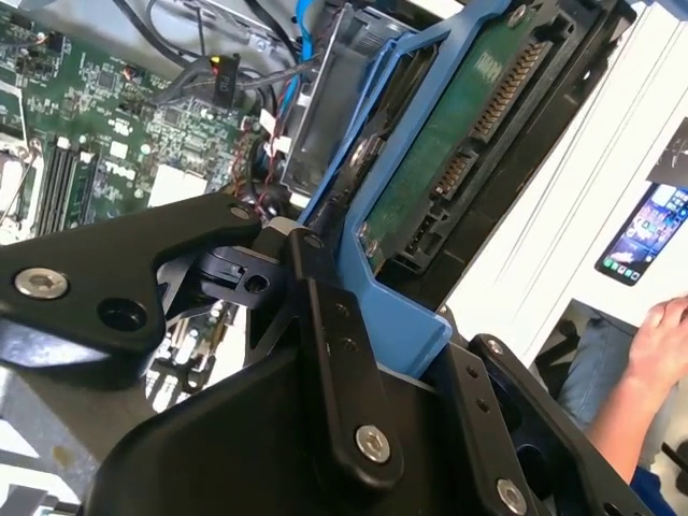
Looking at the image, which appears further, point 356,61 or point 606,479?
point 356,61

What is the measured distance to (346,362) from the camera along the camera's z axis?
79 mm

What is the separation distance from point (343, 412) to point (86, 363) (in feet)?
0.131

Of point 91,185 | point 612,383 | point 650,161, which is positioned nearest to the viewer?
point 91,185

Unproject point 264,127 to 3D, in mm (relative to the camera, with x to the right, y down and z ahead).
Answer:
(-66, -109, 361)

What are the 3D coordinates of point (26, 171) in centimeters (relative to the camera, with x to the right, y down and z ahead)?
(-29.0, -7.7, 38.6)

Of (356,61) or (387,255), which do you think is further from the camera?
(356,61)

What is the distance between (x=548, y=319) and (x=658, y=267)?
0.272 metres

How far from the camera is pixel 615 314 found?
68.7 cm

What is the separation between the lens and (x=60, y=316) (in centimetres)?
6.2

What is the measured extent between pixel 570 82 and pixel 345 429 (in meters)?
0.092

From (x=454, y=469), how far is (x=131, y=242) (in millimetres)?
76

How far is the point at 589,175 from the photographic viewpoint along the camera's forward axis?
0.470 m

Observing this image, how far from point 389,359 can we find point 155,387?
40.5cm

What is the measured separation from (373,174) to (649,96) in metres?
0.449

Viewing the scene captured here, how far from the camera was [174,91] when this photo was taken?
22.4 cm

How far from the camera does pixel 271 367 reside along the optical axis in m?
0.080

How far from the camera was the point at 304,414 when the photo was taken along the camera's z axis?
7.3 centimetres

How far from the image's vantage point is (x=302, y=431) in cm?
7.1

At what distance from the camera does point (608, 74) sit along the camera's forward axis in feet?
1.412

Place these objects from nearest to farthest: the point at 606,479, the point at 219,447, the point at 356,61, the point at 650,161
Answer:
1. the point at 219,447
2. the point at 606,479
3. the point at 356,61
4. the point at 650,161

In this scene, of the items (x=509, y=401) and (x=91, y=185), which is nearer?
(x=509, y=401)

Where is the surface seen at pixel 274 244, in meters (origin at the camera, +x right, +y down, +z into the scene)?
(-0.019, -0.003, 0.120)
